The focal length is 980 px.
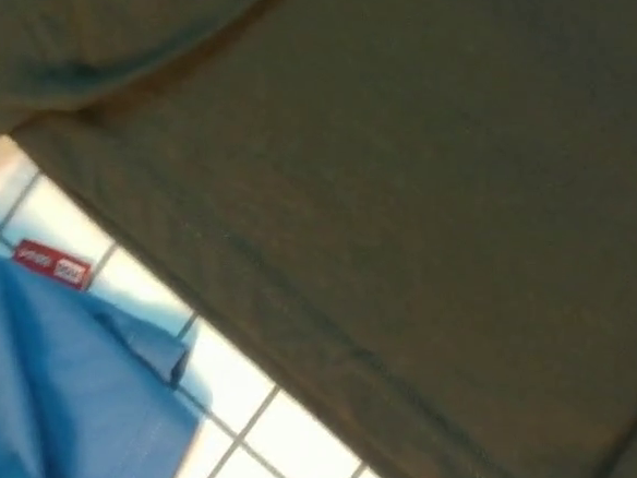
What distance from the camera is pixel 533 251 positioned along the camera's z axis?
0.313 metres

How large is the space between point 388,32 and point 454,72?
2.6 centimetres

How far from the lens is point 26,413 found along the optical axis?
0.336 m

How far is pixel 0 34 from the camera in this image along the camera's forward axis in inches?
14.30

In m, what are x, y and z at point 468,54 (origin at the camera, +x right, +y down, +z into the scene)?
(0.049, -0.060, 0.324)

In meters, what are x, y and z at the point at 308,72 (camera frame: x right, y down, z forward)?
(-0.003, -0.056, 0.338)

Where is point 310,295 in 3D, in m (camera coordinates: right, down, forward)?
(-0.003, 0.019, 0.334)

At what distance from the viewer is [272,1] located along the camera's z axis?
1.121ft

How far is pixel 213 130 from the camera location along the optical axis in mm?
347

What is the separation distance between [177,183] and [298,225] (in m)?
0.047

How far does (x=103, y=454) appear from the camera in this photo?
1.113ft

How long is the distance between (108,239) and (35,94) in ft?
0.189

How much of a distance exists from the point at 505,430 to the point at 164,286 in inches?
5.07

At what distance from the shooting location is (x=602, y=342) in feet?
1.001

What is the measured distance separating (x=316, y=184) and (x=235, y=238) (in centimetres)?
3.4

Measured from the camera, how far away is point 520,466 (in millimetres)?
309

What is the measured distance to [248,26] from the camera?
0.344 meters

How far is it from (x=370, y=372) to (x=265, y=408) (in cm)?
4.0
